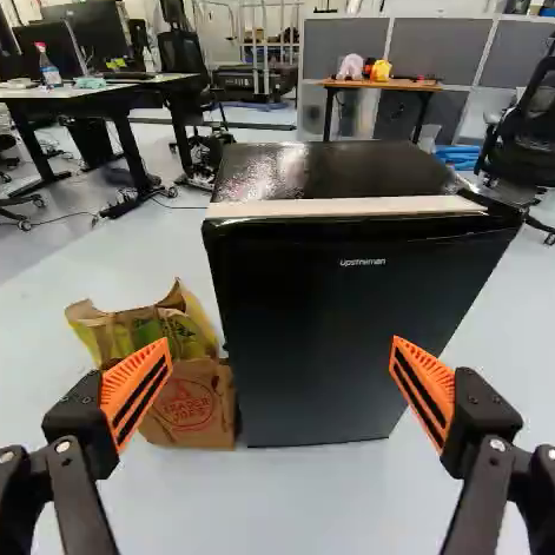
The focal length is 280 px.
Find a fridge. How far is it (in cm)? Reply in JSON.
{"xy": [325, 344], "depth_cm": 54.3}
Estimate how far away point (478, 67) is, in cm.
241.2
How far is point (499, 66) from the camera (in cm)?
237.4
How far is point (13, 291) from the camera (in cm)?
141.5
